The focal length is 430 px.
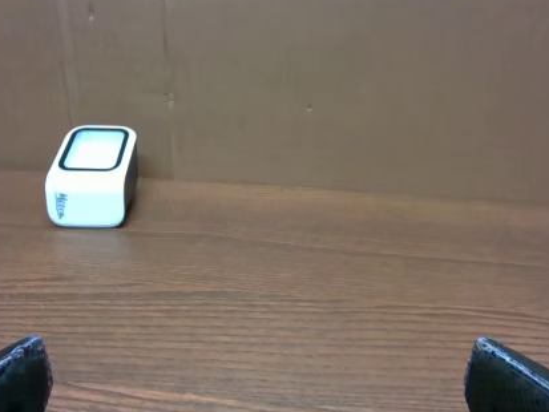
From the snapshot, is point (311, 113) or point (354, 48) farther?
point (311, 113)

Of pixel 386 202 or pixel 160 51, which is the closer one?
pixel 160 51

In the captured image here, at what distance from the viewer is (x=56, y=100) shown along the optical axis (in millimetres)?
605

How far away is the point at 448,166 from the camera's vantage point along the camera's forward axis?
0.627 metres

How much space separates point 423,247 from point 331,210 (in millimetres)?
127

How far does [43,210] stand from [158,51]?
0.842 feet

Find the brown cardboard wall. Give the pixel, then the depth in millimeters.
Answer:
(366, 59), 564 millimeters

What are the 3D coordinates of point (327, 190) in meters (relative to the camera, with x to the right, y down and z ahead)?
(0.077, -0.022, 0.637)

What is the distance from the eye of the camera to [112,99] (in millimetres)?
601

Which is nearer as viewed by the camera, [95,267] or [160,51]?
[95,267]

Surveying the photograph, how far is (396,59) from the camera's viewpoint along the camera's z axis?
1.848 ft

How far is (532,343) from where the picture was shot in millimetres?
373

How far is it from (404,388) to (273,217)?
0.914ft

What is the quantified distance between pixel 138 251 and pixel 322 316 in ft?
0.687

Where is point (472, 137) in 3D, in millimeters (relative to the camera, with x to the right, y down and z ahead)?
(273, -95, 606)

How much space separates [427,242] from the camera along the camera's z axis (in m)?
0.519

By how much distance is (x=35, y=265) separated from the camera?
1.399 ft

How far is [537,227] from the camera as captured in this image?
0.570 m
